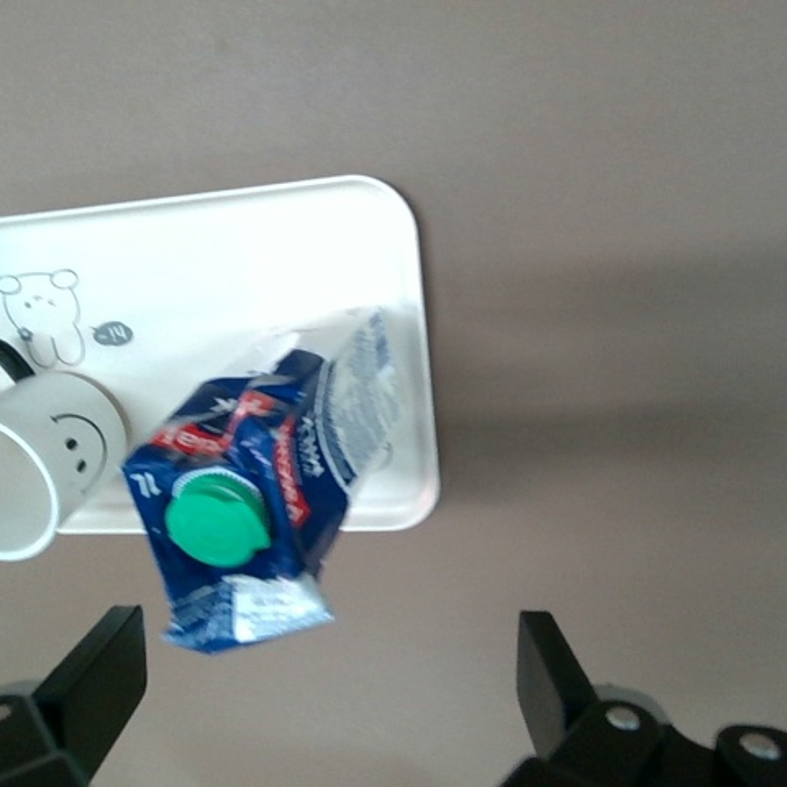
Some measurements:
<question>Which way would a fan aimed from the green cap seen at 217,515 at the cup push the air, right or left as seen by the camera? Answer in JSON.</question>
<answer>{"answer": "left"}</answer>
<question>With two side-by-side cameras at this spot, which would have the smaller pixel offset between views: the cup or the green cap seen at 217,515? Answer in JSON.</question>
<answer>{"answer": "the cup"}</answer>
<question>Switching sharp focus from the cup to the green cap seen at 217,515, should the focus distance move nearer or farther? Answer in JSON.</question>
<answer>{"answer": "nearer"}</answer>
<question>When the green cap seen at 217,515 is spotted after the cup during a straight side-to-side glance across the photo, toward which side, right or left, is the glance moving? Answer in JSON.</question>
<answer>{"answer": "right"}</answer>
